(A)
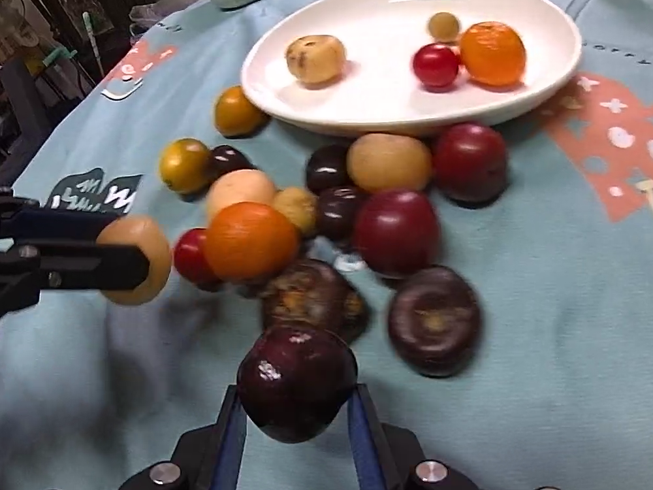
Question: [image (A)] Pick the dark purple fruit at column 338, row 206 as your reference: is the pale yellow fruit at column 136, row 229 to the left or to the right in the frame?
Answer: Left

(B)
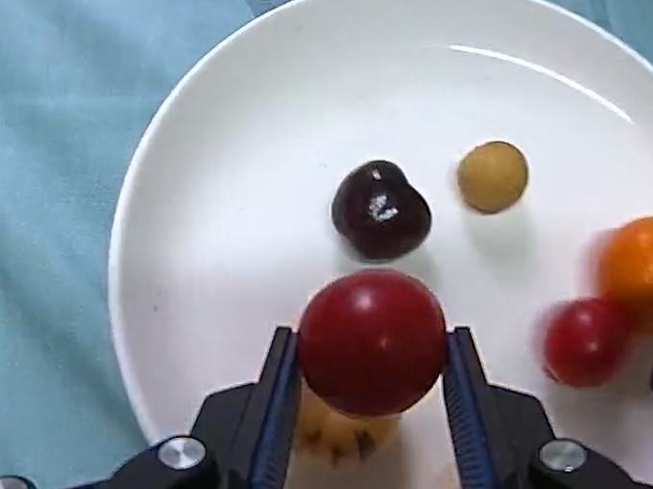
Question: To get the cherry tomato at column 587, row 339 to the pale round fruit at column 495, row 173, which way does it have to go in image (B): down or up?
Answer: Up

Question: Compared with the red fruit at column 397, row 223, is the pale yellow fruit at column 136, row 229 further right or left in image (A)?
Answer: Left

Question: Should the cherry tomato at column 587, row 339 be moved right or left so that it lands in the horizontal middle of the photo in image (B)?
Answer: Left

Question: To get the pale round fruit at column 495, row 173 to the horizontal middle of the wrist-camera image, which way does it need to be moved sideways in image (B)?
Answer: Left

